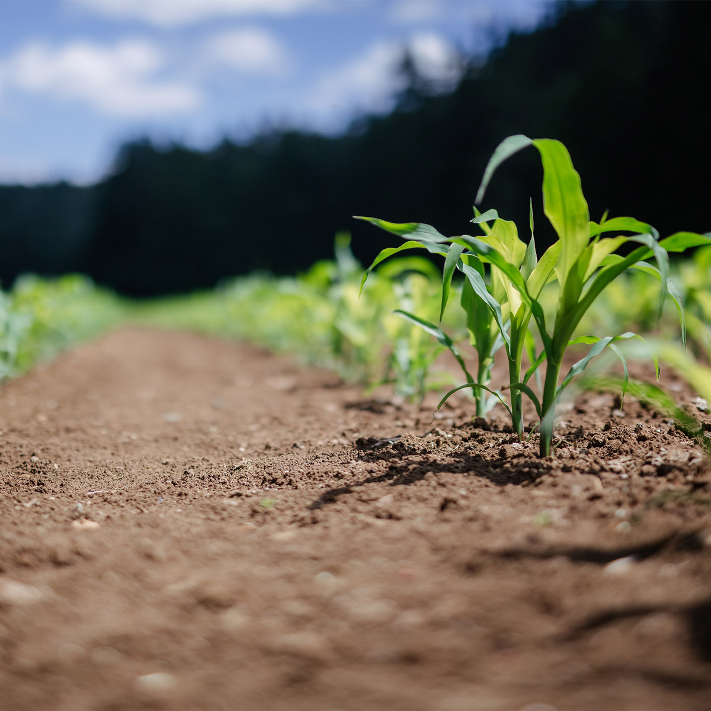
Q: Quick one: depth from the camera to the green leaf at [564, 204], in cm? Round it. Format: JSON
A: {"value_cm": 54}
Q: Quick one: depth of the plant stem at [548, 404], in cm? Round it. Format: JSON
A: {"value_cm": 59}
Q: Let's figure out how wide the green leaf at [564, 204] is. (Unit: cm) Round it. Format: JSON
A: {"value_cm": 3}
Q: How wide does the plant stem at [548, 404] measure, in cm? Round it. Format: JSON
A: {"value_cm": 1}
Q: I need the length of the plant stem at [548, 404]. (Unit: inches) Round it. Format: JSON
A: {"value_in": 3}
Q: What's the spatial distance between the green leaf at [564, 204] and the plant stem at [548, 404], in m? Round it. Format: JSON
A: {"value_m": 0.16}
